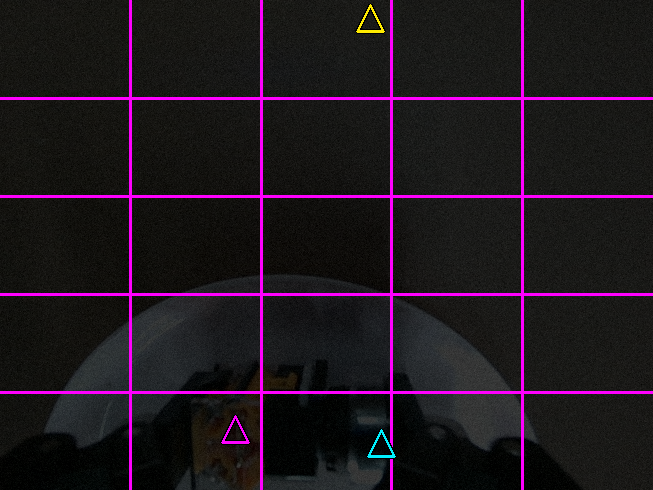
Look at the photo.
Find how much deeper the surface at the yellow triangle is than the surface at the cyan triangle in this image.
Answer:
2.3 cm
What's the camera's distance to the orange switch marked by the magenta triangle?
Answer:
11.8 cm
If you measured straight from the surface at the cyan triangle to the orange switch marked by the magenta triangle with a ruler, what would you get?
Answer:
4.4 cm
